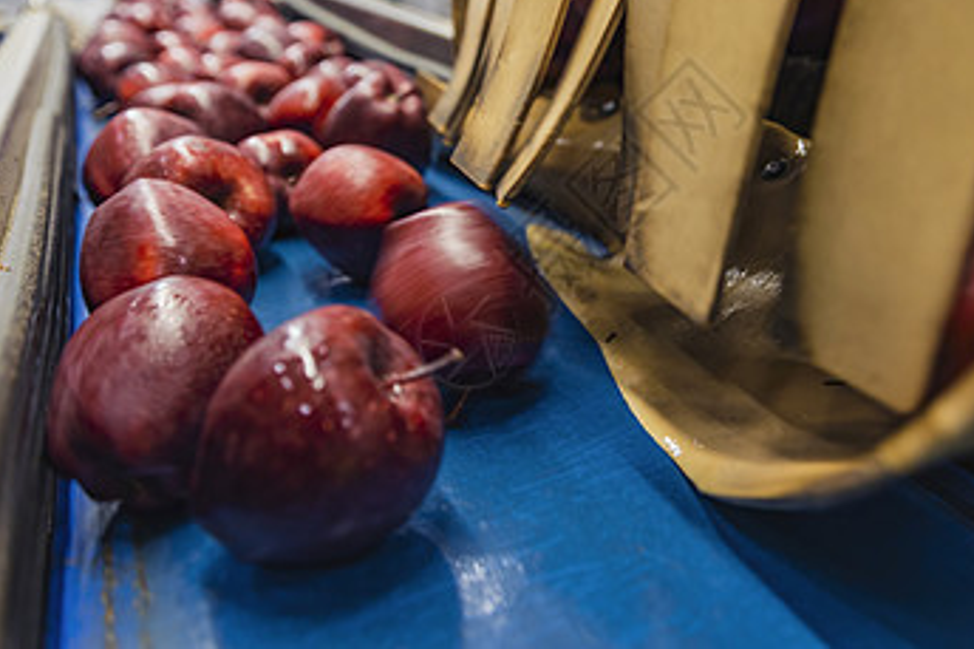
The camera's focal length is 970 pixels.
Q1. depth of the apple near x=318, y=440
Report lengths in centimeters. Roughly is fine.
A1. Around 27 centimeters.

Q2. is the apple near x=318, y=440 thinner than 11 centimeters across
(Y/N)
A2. Y.

